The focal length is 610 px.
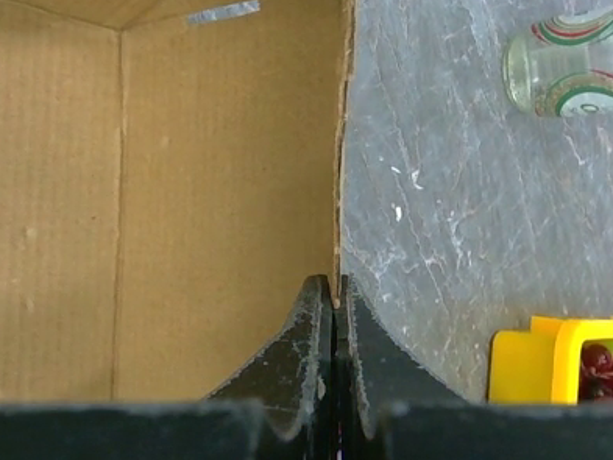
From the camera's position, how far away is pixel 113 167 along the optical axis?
0.701 feet

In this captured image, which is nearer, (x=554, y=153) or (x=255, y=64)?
(x=255, y=64)

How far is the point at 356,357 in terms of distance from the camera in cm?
9.4

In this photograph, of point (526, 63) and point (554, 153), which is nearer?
point (526, 63)

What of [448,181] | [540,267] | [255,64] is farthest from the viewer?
[540,267]

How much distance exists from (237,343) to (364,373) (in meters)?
0.109

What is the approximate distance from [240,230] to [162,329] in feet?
0.148

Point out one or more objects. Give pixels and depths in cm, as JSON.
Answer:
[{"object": "yellow tray", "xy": [520, 365], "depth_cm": 37.5}, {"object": "paper box", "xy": [128, 187], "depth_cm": 21.3}]

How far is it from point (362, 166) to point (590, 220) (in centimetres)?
29.0

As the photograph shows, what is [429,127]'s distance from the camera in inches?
13.57

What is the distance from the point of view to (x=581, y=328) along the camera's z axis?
35.0 centimetres

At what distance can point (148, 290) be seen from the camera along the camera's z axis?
8.22 inches

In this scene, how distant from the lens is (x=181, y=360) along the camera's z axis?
0.203 meters

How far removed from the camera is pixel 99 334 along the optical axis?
211mm

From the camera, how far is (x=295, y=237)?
182mm

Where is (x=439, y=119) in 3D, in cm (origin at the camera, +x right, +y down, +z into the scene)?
(7.7, -6.5, 35.0)

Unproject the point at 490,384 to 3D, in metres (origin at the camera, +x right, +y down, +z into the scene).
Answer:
(0.120, 0.100, 0.391)

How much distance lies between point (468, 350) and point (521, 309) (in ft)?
0.231
